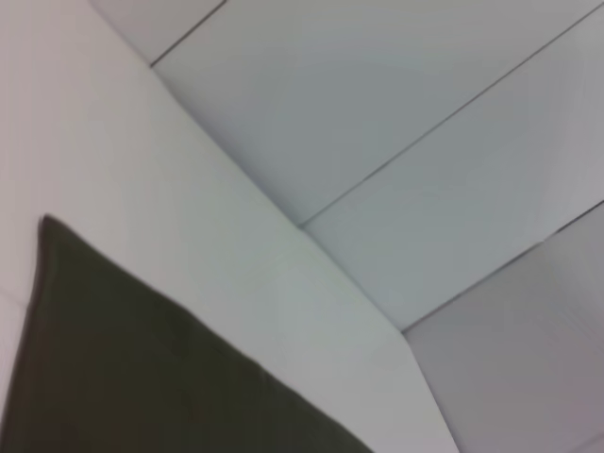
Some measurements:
Query: Depth comparison between the point at (204, 394) and the point at (56, 39): which is farther?
1. the point at (56, 39)
2. the point at (204, 394)
Result: 1
Query: Estimate the distance that separates the point at (264, 417) and the point at (255, 346).
1. 9 cm
2. 5 cm
3. 3 cm
4. 17 cm
Result: 1
Query: What's the 3D distance the point at (362, 140) to the point at (204, 394)?
1. 116 cm
2. 65 cm
Result: 2
Query: Is the point at (362, 140) further back in the scene than the point at (255, 346)?
1. Yes
2. No
Result: 1
Query: How much is the distance from the point at (56, 39) to the point at (403, 270)?
1. 79 cm
2. 46 cm
Result: 1
